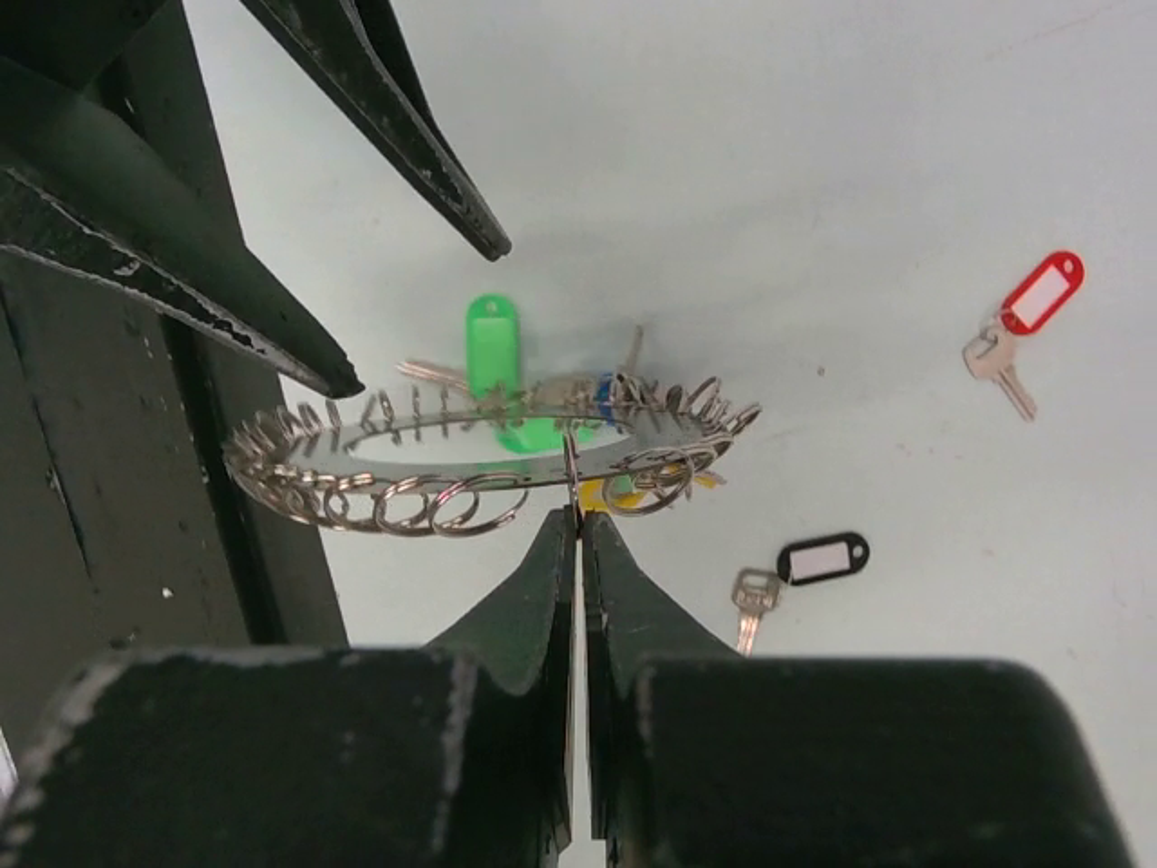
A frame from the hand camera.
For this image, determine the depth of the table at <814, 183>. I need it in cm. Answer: 32.7 cm
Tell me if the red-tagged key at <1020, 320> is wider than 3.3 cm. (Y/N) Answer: N
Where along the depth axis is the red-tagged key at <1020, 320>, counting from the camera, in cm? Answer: 34.3 cm
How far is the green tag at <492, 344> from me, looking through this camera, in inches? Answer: 12.6 in
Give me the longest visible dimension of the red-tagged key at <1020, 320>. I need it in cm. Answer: 4.8 cm
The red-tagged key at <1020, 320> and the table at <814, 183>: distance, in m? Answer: 0.124 m
